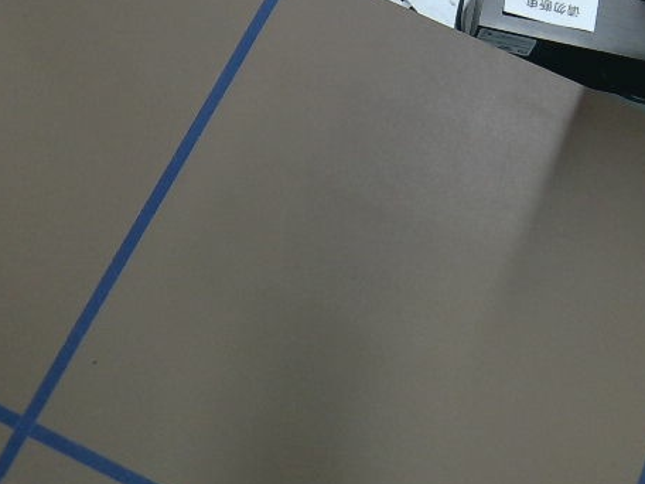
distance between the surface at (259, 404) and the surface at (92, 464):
12cm
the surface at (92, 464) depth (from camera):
45cm
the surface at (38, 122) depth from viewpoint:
50cm
